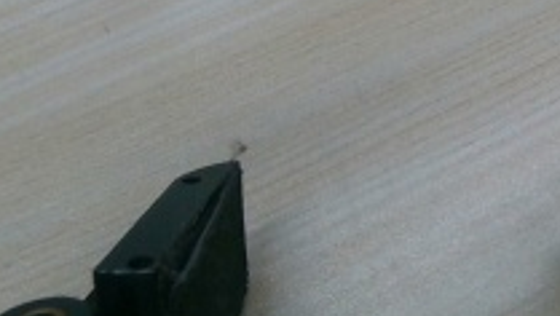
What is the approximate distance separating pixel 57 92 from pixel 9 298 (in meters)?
0.05

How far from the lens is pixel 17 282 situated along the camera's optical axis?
11.6 cm

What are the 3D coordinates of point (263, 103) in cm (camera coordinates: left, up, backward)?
(0.3, 1.2, -13.1)

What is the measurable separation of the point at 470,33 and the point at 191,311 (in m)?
0.10

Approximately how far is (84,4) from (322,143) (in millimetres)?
73

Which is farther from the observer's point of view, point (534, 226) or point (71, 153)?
point (71, 153)

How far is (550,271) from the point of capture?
0.10 m

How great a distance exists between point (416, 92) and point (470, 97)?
0.01 metres

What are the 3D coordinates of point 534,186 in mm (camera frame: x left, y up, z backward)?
(-52, -6, -112)

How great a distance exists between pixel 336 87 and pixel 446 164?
0.03m

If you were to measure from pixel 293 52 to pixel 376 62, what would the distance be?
0.02 meters

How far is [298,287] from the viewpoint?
10.8 centimetres

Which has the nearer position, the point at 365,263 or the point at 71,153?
the point at 365,263

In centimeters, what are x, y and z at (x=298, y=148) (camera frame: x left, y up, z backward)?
(-0.4, 0.2, -12.4)

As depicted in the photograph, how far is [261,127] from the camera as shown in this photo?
0.13 meters

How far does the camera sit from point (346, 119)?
126 millimetres

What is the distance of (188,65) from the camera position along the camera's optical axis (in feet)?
0.46

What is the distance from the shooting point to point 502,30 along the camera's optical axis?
134 millimetres

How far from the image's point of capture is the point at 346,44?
13.7cm

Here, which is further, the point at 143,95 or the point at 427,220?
the point at 143,95

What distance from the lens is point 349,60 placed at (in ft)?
0.44
